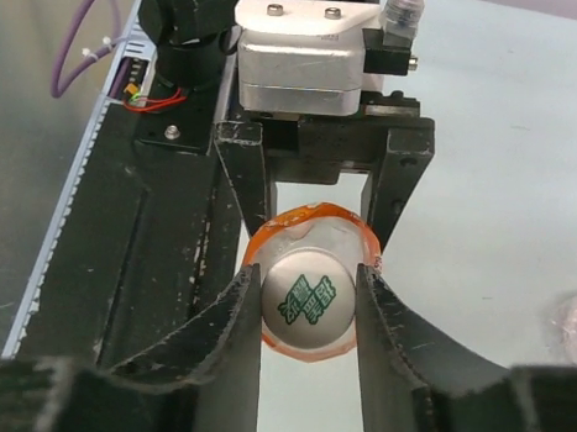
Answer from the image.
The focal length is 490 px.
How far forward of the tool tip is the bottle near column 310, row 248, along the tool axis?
0.006 meters
